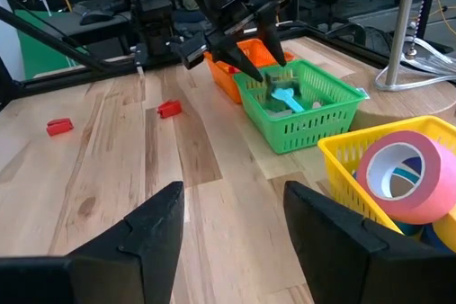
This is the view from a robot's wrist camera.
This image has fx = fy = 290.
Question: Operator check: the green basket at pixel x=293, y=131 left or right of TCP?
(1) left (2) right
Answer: (2)

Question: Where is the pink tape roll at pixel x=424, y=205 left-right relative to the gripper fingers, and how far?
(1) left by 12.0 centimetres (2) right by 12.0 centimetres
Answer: (2)

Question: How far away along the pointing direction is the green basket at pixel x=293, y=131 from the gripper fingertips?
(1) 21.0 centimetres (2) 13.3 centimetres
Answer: (1)

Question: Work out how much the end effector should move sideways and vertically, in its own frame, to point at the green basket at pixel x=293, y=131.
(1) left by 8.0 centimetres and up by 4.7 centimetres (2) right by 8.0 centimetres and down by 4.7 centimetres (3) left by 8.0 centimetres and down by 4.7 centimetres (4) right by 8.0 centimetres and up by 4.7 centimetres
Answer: (2)

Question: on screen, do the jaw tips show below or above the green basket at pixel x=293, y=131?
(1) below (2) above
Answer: (1)

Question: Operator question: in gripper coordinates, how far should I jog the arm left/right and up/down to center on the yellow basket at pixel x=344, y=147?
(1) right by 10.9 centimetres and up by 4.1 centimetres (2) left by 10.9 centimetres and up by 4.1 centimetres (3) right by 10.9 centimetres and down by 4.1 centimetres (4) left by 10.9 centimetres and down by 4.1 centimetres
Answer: (3)

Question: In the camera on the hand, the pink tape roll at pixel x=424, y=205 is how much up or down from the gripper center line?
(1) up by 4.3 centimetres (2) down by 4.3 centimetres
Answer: (2)

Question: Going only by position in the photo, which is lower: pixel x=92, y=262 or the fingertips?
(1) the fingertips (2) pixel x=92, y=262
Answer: (2)

